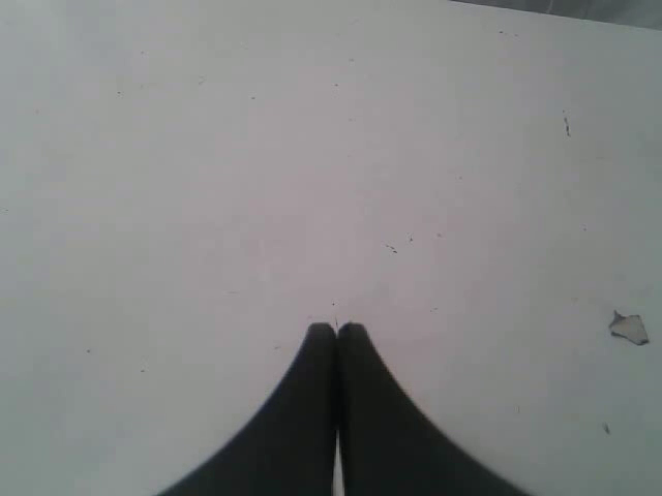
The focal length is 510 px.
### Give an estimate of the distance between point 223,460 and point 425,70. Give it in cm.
approx 48.4 cm

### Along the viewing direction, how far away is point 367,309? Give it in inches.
Maybe 11.1 in.

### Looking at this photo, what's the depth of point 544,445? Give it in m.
Close to 0.232 m.

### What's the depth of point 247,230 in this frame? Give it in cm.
Somewhere near 32.5 cm.

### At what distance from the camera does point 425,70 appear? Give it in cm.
That's 50.1 cm.

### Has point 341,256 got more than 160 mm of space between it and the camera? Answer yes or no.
Yes

